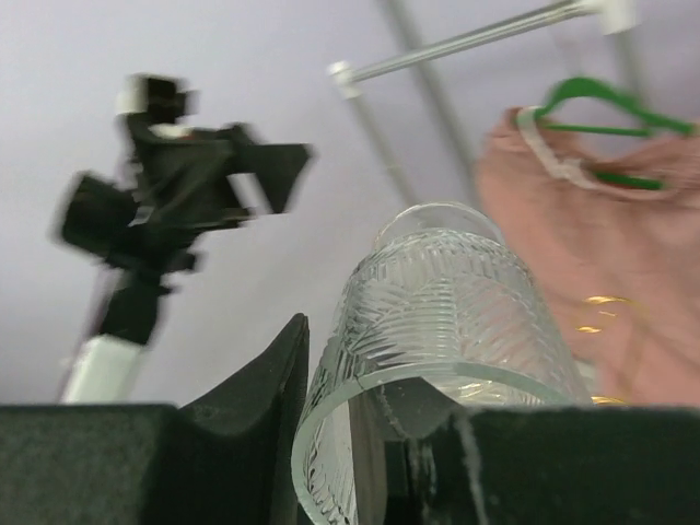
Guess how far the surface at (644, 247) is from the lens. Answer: I'd say 57.1 centimeters.
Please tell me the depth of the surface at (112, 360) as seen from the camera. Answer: 44.4 centimeters.
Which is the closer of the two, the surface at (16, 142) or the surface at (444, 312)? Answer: The nearer one is the surface at (444, 312).
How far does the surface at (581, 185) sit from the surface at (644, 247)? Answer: I'd say 10.5 centimeters.
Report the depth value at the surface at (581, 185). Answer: Estimated at 57.2 centimeters.
